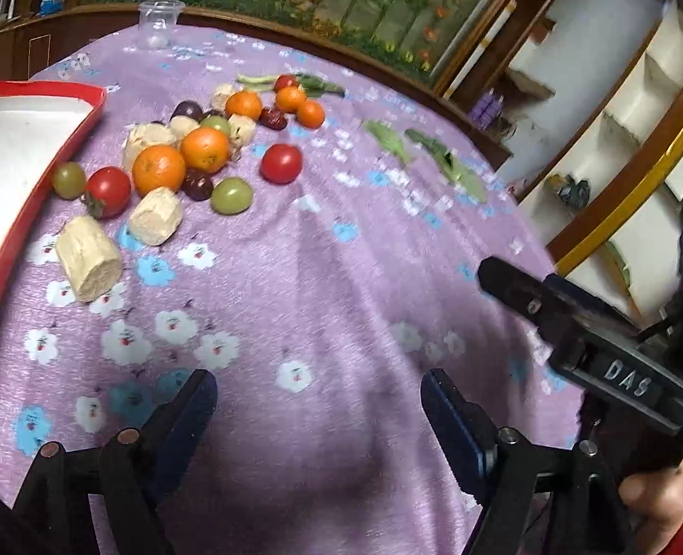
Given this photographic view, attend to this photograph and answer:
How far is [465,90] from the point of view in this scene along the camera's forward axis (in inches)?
55.86

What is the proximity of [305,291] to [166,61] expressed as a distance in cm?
40.3

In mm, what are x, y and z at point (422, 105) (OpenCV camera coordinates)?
(430, -882, 1366)

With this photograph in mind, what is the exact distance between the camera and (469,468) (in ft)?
0.213

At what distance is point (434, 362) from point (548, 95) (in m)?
1.955

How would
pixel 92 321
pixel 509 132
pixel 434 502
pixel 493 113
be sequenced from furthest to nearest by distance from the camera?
1. pixel 509 132
2. pixel 493 113
3. pixel 434 502
4. pixel 92 321

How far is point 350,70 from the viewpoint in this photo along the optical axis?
1.154 m

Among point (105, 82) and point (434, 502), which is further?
point (105, 82)

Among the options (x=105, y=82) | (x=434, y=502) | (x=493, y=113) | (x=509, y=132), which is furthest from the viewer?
(x=509, y=132)

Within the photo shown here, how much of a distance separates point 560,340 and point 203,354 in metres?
0.145

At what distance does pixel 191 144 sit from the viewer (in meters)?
0.176

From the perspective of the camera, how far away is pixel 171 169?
6.08 inches

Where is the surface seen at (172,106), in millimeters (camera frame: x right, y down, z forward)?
(-162, -171, 235)

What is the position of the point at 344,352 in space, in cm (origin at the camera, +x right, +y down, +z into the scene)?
(0.2, 4.1, 16.5)

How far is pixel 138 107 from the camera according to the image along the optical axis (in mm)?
215

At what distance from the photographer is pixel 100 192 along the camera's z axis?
124mm

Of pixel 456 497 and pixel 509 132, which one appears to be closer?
pixel 456 497

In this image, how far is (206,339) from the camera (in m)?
0.132

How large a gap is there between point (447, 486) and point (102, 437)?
0.178 m

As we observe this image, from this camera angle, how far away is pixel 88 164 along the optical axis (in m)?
0.153

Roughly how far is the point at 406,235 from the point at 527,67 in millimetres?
1952

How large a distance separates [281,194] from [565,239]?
141.0 cm

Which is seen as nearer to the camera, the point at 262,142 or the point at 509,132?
the point at 262,142
